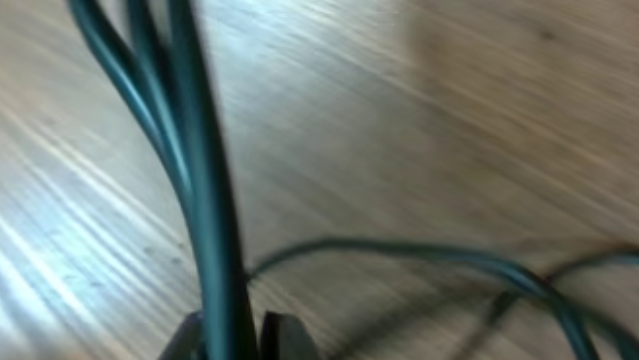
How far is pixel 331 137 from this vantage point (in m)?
0.34

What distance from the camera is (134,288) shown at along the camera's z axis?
0.38 m

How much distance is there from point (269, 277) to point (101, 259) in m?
0.11

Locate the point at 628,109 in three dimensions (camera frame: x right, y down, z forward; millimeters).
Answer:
(137, -32, 295)

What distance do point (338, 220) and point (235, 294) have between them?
255 mm

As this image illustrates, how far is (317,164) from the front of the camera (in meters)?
0.34

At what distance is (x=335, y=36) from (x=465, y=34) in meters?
0.07

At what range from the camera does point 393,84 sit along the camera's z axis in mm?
328

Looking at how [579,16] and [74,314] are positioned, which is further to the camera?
[74,314]

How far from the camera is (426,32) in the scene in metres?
0.32

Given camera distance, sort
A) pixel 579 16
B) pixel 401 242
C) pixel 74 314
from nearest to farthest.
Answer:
pixel 579 16 → pixel 401 242 → pixel 74 314

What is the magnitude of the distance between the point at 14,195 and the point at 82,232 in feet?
0.21

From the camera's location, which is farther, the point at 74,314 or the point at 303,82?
the point at 74,314

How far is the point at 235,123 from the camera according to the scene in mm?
356

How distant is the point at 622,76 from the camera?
0.969 ft

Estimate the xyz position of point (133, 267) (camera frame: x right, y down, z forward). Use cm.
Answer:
(-11.4, 5.3, 37.9)

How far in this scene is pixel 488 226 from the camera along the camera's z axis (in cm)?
31.5

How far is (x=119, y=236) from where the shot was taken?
15.06 inches

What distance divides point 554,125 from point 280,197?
141 millimetres

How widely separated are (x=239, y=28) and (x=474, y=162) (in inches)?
5.84

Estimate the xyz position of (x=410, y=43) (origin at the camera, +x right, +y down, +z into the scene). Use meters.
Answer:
(0.046, -0.070, 0.324)

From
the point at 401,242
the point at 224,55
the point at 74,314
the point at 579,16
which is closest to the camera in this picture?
the point at 579,16

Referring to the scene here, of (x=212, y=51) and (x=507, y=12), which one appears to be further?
(x=212, y=51)
